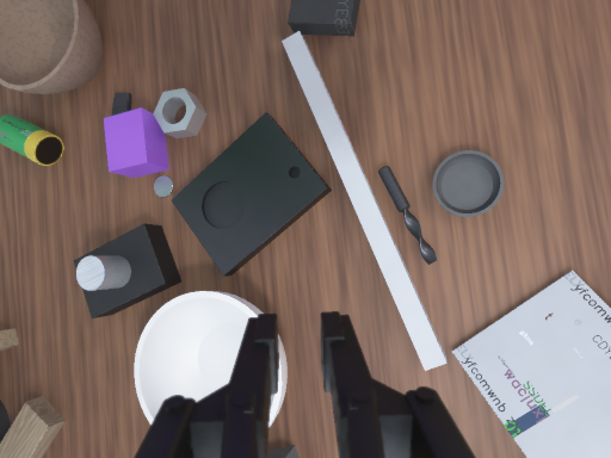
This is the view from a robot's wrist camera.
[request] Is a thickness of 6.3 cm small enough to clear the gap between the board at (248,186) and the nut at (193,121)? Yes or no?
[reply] No.
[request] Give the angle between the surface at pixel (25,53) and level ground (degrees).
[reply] 63°.
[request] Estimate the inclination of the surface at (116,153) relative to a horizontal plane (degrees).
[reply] 0°.
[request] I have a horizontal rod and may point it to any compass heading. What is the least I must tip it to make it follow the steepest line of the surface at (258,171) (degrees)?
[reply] 0°.
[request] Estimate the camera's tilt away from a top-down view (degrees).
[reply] 17°.
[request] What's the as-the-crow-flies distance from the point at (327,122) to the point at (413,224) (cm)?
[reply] 10.8 cm.
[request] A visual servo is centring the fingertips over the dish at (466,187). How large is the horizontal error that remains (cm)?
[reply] 10.6 cm.
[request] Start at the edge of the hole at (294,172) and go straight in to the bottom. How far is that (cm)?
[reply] 0.8 cm.
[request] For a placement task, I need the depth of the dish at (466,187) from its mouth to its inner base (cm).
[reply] 1.0 cm.
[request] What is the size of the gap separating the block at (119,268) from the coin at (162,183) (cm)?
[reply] 2.7 cm.
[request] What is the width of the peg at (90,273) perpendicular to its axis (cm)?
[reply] 2.9 cm.
